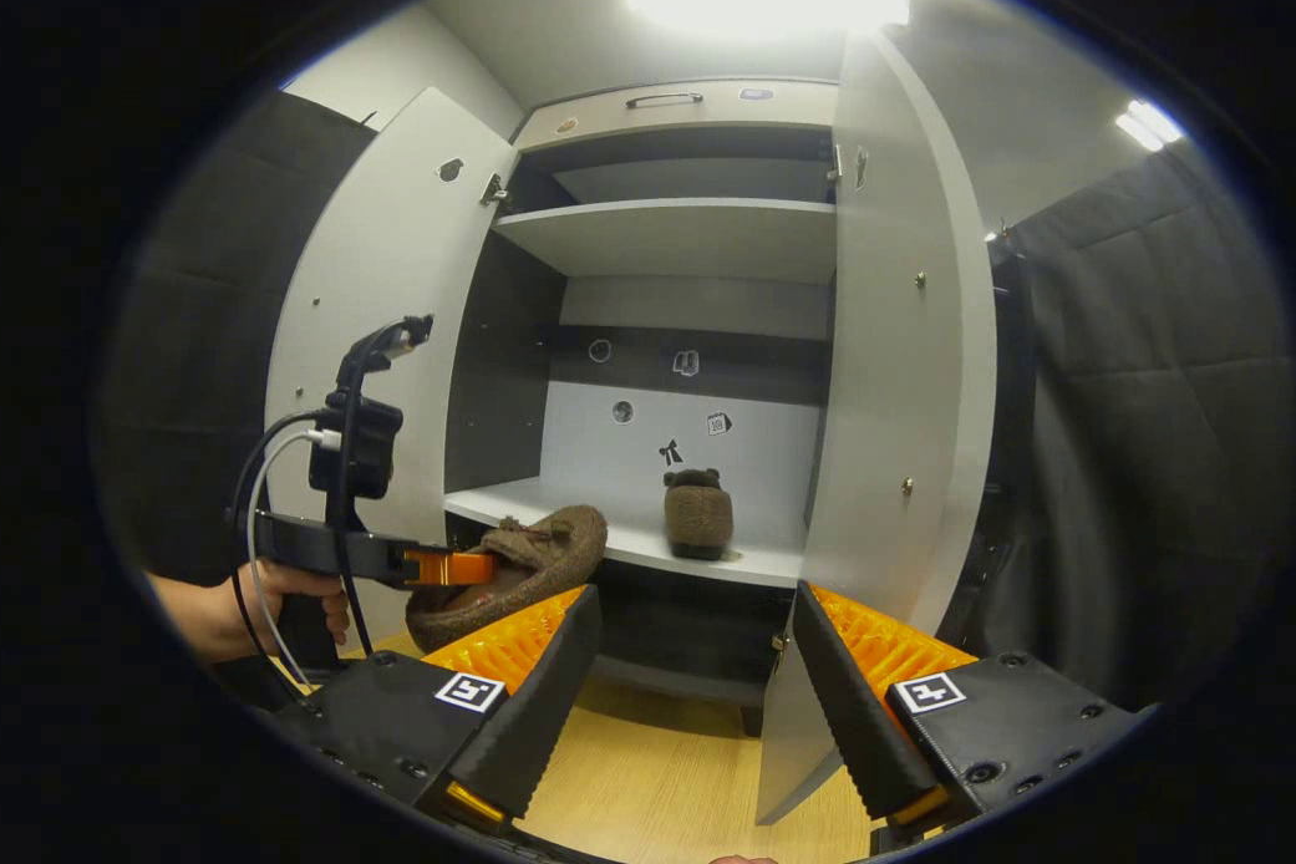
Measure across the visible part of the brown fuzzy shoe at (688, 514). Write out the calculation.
True span ≈ 7.2 cm
Endpoints: (665, 515), (732, 513)
Span in the image = √((732 - 665)² + (515 - 513)²) = 67 px
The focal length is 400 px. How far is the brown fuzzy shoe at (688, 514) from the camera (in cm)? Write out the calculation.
Distance = focal length · true span / span in the image = 400 · 7.2 / 67 = 43.0 cm
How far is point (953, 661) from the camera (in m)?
0.073
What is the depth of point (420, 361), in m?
0.387
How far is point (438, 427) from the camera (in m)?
0.436
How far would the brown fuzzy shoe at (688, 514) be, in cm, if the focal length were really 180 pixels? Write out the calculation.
Distance = focal length · true span / span in the image = 180 · 7.2 / 67 = 19.3 cm
